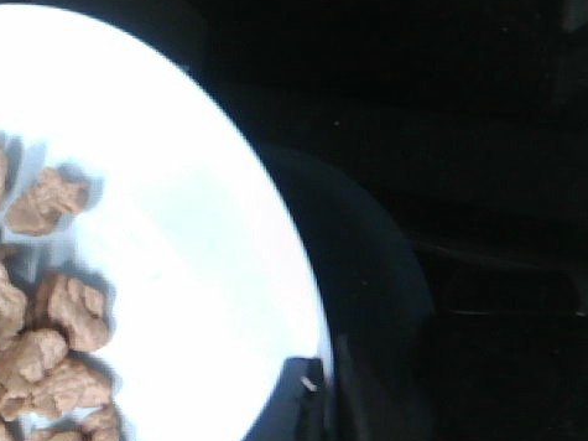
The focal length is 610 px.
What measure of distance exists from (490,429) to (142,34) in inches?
6.65

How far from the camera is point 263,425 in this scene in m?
0.087

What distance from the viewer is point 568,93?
0.165m

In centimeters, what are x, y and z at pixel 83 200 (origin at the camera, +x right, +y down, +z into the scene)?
(-4.9, -0.5, 14.4)

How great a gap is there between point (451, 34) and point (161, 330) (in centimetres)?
11.7

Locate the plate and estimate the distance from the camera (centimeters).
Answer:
(197, 274), 13.5 centimeters

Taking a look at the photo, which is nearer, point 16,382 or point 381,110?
point 16,382

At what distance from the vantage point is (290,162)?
0.608 feet

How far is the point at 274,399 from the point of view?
9.5 cm

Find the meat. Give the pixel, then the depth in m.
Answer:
(24,361), 0.140 m

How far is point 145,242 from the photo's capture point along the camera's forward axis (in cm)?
14.0

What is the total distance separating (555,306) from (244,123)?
108 mm

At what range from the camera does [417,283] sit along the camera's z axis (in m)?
0.172

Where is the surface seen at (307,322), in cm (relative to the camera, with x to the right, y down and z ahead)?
(0.3, 1.9, 11.5)

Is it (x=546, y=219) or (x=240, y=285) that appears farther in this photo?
(x=546, y=219)

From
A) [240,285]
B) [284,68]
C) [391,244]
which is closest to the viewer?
[240,285]

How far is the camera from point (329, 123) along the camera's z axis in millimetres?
188

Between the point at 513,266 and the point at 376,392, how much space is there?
0.085m

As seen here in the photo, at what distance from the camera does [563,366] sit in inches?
6.19
